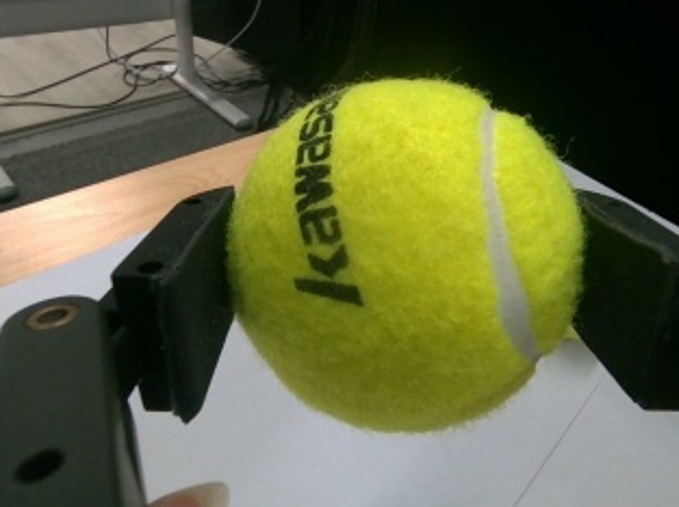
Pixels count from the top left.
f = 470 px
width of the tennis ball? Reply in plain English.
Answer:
That'd be about 6.6 cm.
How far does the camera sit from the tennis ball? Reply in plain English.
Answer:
Estimated at 7.3 cm.
